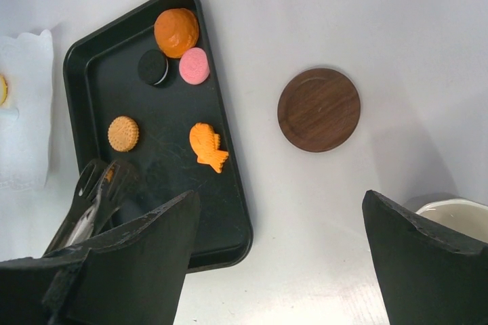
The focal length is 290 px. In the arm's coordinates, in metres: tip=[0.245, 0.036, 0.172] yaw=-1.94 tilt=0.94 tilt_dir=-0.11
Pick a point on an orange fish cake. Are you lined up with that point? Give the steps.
Orange fish cake: at (207, 147)
Spot straight below the gripper: (335, 178)
Error right in the picture ≈ -0.146 m
Error up in the picture ≈ 0.036 m
Picture right, in the arm's axes = (cos(yaw), sin(yaw)) = (cos(-1.94), sin(-1.94)) = (-0.361, -0.933)
Picture up, in the arm's axes = (-sin(yaw), cos(yaw)) = (0.933, -0.361)
Move = error right * picture right + error up * picture up = -0.146 * (-0.361, -0.933) + 0.036 * (0.933, -0.361) = (0.086, 0.123) m
New position = tip + move = (0.245, 0.036) + (0.086, 0.123) = (0.331, 0.159) m
Length of the move = sqrt(0.086^2 + 0.123^2) = 0.150 m
Lined up (within 0.02 m)? 0.150 >= 0.02, so no
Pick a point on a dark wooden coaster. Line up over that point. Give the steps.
Dark wooden coaster: at (318, 109)
Spot straight below the gripper: (335, 178)
Error right in the picture ≈ -0.016 m
Error up in the picture ≈ 0.073 m
Picture right, in the arm's axes = (cos(yaw), sin(yaw)) = (cos(-1.94), sin(-1.94)) = (-0.361, -0.933)
Picture up, in the arm's axes = (-sin(yaw), cos(yaw)) = (0.933, -0.361)
Move = error right * picture right + error up * picture up = -0.016 * (-0.361, -0.933) + 0.073 * (0.933, -0.361) = (0.074, -0.011) m
New position = tip + move = (0.245, 0.036) + (0.074, -0.011) = (0.319, 0.025) m
Length of the move = sqrt(0.074^2 + (-0.011)^2) = 0.075 m
Already lined up (within 0.02 m)? 0.075 >= 0.02, so no
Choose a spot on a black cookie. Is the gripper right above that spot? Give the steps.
Black cookie: at (153, 67)
Spot straight below the gripper: (335, 178)
Error right in the picture ≈ -0.237 m
Error up in the picture ≈ 0.143 m
Picture right, in the arm's axes = (cos(yaw), sin(yaw)) = (cos(-1.94), sin(-1.94)) = (-0.361, -0.933)
Picture up, in the arm's axes = (-sin(yaw), cos(yaw)) = (0.933, -0.361)
Move = error right * picture right + error up * picture up = -0.237 * (-0.361, -0.933) + 0.143 * (0.933, -0.361) = (0.219, 0.169) m
New position = tip + move = (0.245, 0.036) + (0.219, 0.169) = (0.464, 0.205) m
Length of the move = sqrt(0.219^2 + 0.169^2) = 0.277 m
Lined up (within 0.02 m)? 0.277 >= 0.02, so no
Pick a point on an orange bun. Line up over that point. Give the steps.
Orange bun: at (176, 32)
Spot straight below the gripper: (335, 178)
Error right in the picture ≈ -0.187 m
Error up in the picture ≈ 0.175 m
Picture right, in the arm's axes = (cos(yaw), sin(yaw)) = (cos(-1.94), sin(-1.94)) = (-0.361, -0.933)
Picture up, in the arm's axes = (-sin(yaw), cos(yaw)) = (0.933, -0.361)
Move = error right * picture right + error up * picture up = -0.187 * (-0.361, -0.933) + 0.175 * (0.933, -0.361) = (0.231, 0.111) m
New position = tip + move = (0.245, 0.036) + (0.231, 0.111) = (0.476, 0.147) m
Length of the move = sqrt(0.231^2 + 0.111^2) = 0.256 m
Already lined up (within 0.02 m)? 0.256 >= 0.02, so no
